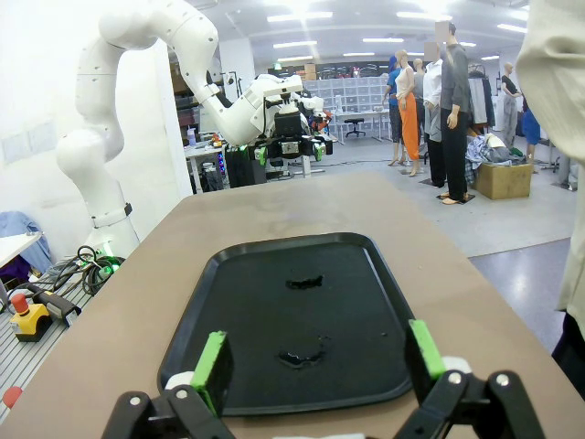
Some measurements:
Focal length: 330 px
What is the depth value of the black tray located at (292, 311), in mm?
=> 373 mm
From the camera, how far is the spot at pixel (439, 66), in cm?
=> 289.9 cm
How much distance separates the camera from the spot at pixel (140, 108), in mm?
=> 1718 mm
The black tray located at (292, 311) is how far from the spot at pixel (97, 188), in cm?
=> 64.0 cm
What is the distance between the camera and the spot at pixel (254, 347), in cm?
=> 32.5 cm
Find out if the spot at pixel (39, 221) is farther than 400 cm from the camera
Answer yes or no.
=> no
